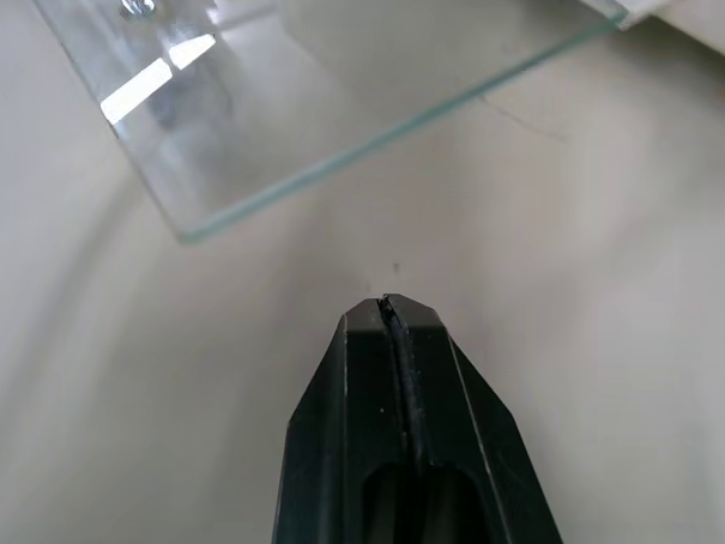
Give me the range from the camera to pixel 417,523.
It's about 6.1cm away.

Say how much deeper pixel 44,352 sits than pixel 428,363.
About 4.0cm further away.

Straight-line distance, pixel 507,451 to pixel 555,269?
approx 6.1cm

